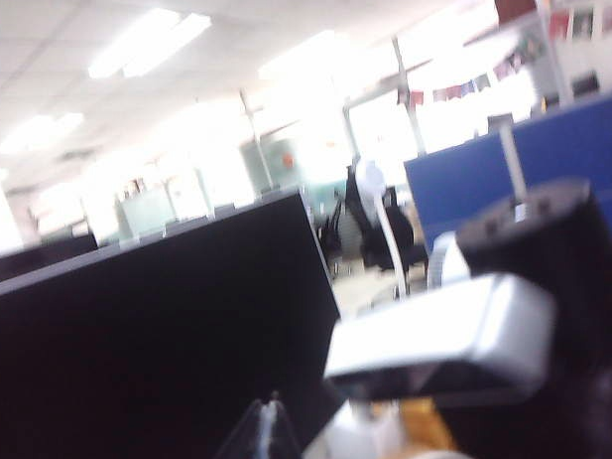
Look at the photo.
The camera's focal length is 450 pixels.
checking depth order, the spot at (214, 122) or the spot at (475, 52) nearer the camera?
The spot at (475, 52).
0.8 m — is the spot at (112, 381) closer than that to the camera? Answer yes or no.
Yes.
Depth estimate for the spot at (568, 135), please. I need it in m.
Roughly 2.12 m.
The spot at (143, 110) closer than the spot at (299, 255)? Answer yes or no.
No.
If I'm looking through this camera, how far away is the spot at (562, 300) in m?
Roughly 0.19 m.
